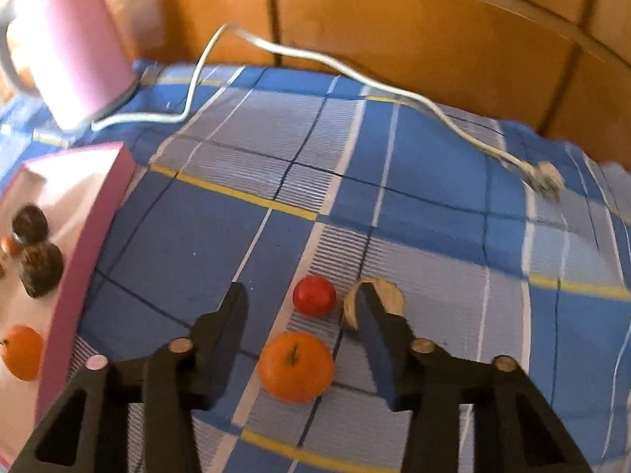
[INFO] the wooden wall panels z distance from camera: 257 mm.
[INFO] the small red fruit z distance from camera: 156 mm.
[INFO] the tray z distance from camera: 164 mm.
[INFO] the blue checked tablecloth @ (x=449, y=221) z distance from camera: 205 mm.
